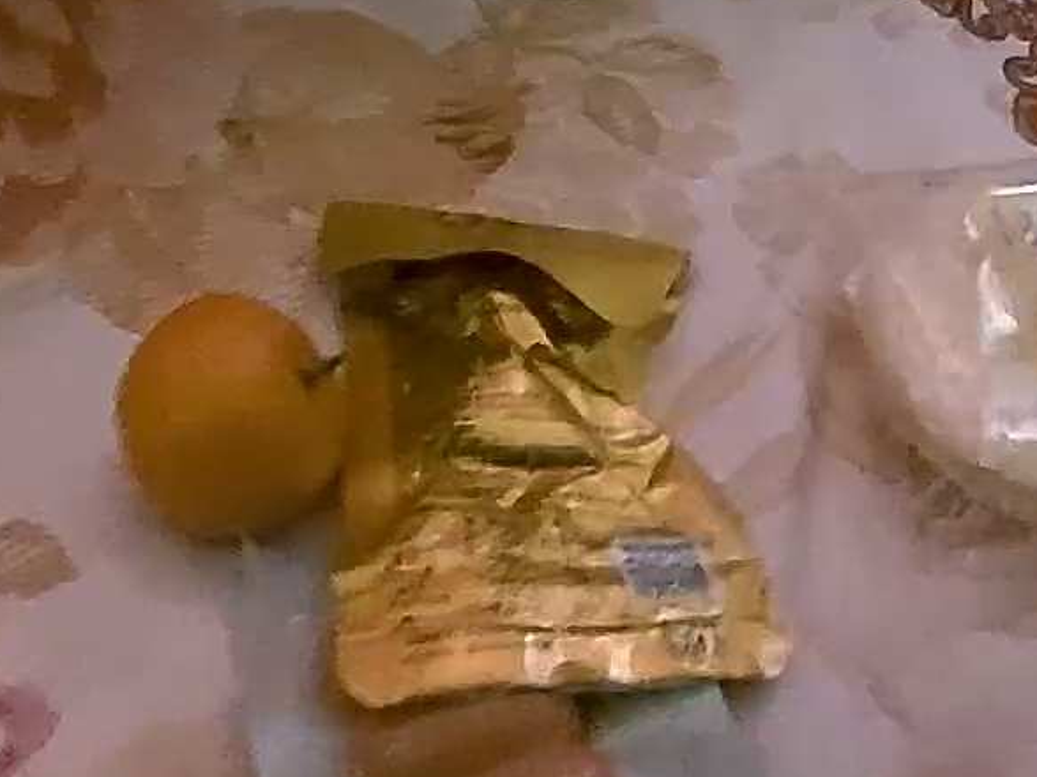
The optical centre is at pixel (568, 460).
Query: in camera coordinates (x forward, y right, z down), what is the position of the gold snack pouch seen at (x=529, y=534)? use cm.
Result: [18.6, -0.6, 0.6]
